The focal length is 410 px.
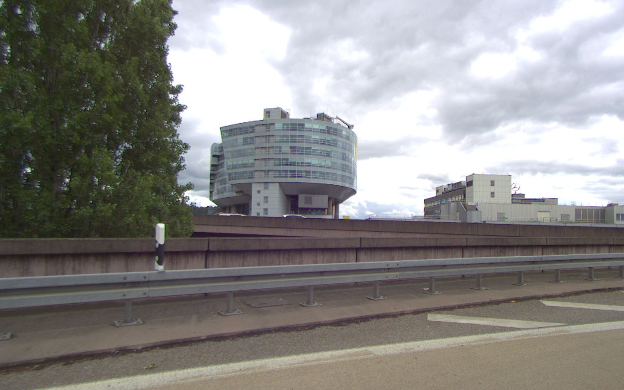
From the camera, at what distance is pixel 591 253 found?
966 centimetres

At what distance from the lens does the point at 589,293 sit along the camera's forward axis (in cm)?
819

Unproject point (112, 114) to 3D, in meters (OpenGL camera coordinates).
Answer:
(-5.37, 2.06, -11.38)

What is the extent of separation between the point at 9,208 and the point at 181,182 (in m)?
5.00

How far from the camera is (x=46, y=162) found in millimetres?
10622

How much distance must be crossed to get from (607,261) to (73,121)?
13759 millimetres

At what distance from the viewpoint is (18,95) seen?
1054cm

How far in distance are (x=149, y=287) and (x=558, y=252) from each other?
10.8 m

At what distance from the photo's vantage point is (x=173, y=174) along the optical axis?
1483cm

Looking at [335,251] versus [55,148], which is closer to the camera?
[335,251]

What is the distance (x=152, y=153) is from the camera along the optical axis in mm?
12937

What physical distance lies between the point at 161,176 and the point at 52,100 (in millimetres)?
4545

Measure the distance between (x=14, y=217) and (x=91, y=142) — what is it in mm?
3801

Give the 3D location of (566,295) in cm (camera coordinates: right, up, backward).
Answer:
(505, -191, -797)

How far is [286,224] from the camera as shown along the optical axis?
36.1 meters

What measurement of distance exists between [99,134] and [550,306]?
11.4 metres

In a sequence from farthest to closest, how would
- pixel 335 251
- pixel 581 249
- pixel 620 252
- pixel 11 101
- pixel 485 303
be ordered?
1. pixel 581 249
2. pixel 11 101
3. pixel 620 252
4. pixel 335 251
5. pixel 485 303

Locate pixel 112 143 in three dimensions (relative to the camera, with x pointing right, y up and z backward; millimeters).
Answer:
(-6008, 1489, -12666)

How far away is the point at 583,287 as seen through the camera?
28.5ft

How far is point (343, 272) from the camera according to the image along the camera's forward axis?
649 cm

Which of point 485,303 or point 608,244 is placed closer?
point 485,303

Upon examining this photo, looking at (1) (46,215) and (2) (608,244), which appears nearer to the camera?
(1) (46,215)

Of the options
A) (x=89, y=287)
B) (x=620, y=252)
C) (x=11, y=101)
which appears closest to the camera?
(x=89, y=287)
